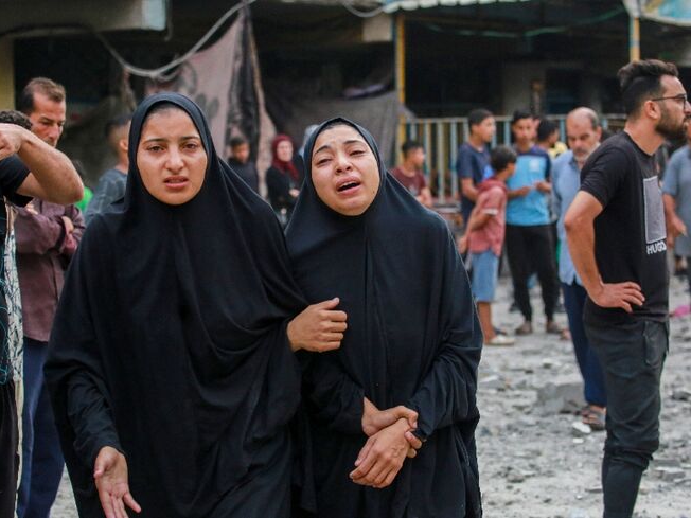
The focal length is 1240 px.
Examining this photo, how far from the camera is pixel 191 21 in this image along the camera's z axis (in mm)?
14153

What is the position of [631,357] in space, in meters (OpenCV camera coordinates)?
(1.12, 0.39, 4.91)

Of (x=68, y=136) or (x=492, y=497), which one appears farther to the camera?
(x=68, y=136)

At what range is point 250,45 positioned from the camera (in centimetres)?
1209

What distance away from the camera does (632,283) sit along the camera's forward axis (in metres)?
4.92

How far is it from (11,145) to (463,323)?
1.35 m

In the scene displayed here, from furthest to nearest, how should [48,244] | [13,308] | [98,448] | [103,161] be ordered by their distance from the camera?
1. [103,161]
2. [48,244]
3. [13,308]
4. [98,448]

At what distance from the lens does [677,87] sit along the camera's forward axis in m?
5.14

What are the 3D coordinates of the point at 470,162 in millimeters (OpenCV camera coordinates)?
(1136, -881, 11379)

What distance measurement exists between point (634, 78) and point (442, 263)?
2.06m

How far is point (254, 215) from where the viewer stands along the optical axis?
343 cm

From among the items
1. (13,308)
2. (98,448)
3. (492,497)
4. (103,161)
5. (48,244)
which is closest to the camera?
(98,448)

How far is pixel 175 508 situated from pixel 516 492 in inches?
123

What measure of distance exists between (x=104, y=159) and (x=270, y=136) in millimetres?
1739

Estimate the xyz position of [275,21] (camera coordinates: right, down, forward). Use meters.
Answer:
(-0.83, -2.79, 14.57)

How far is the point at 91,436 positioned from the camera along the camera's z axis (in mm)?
3199

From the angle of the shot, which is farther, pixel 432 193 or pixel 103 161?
pixel 432 193

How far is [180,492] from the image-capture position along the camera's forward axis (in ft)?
10.9

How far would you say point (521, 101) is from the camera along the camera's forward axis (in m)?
17.6

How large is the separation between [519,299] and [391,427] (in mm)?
7731

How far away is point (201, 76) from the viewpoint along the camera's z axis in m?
11.9

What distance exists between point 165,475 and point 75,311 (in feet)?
1.64
